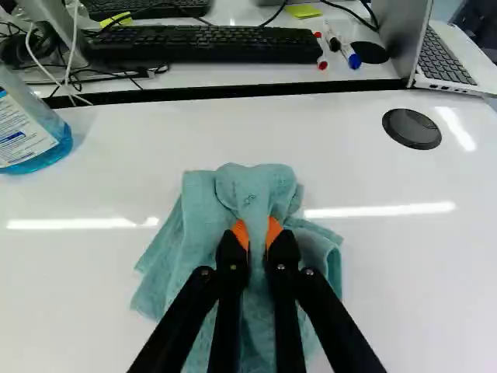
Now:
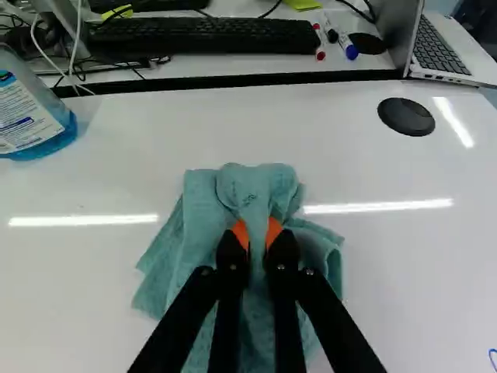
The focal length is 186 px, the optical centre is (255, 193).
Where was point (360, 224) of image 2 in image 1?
[367, 244]
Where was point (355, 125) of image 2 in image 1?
[359, 138]
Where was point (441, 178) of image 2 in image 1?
[449, 194]
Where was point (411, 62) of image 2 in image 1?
[416, 72]
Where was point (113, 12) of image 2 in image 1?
[112, 19]
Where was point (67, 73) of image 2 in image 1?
[62, 82]
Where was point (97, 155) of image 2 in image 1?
[92, 170]
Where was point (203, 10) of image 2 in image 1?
[202, 18]
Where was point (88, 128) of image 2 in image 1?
[84, 140]
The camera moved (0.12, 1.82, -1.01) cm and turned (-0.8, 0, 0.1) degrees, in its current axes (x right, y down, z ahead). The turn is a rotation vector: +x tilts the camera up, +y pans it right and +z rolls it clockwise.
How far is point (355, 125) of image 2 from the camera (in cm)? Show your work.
Same point in image 1: (359, 138)
Lens distortion: small
With the camera's turn undone = (359, 138) rotated by (0.8, 0, -0.1) degrees = (359, 135)
Shift in y = 135 - 125 = 10 px
Pixels from centre = 135 - 193 = -58 px
Depth = (focal length × move down - pixels from centre × move ahead) / shift = (186 × 1.82 - (-58) × (-1.01)) / 10 = (338.52 - 58.58) / 10 = 279.94 / 10 = 28.0 cm
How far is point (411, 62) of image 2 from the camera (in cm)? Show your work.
Same point in image 1: (416, 72)
Lens distortion: too large to triangulate
Depth ≈ 33.2 cm
